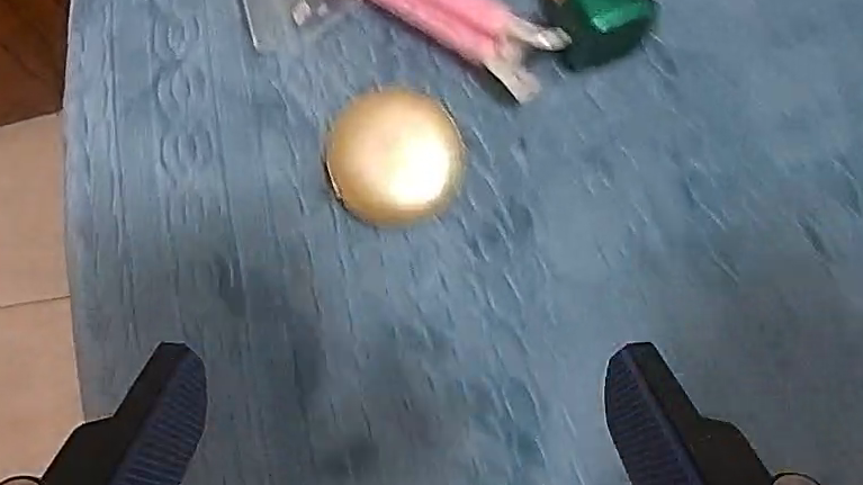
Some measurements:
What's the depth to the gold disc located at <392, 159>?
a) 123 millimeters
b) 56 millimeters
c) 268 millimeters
c)
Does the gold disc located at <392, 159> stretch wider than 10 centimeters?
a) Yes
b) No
b)
